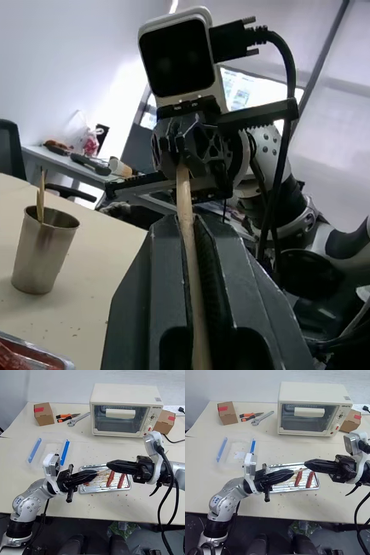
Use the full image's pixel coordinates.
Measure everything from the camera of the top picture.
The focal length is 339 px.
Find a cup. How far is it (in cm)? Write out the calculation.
Location: (44, 249)
Edge pixels: (21, 291), (55, 209)
Apparent size = √((55 − 21)² + (291 − 209)²) = 89 px
True size ≈ 10.2 cm
Distance = focal length × true size ÷ apparent size = 339 × 10.2 ÷ 89 = 38.9 cm
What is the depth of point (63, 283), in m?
0.425
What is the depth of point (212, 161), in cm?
17.3
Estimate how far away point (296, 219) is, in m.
0.338
